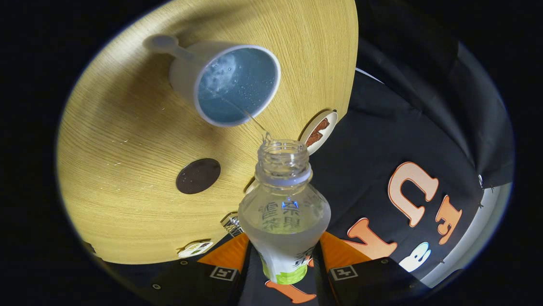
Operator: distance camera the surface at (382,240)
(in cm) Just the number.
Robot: 44.4
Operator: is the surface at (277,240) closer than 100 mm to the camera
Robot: Yes
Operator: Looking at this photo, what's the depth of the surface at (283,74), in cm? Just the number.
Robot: 27.4
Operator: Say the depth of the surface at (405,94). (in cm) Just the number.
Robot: 56.8
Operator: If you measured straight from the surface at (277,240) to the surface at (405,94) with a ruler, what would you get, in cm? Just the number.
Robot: 97.1
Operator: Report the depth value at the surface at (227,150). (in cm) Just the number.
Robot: 33.2
